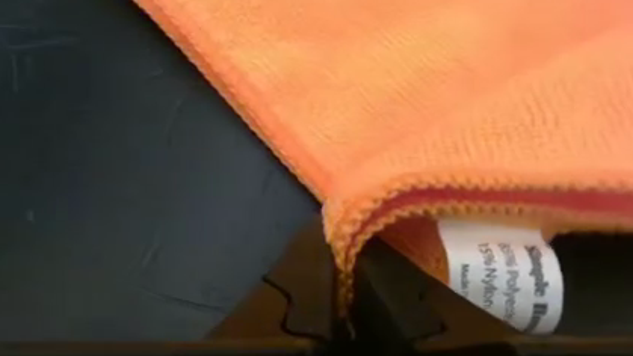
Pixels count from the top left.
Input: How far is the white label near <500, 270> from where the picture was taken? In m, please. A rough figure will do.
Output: Approx. 0.11 m.
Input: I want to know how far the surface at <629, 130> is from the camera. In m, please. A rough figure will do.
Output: Approx. 0.12 m.
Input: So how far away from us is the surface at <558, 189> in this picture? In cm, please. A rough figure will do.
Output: Approx. 11 cm.
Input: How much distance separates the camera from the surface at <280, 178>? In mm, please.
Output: Approx. 135 mm.
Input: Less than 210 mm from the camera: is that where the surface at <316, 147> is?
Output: Yes.
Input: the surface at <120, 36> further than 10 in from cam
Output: No.
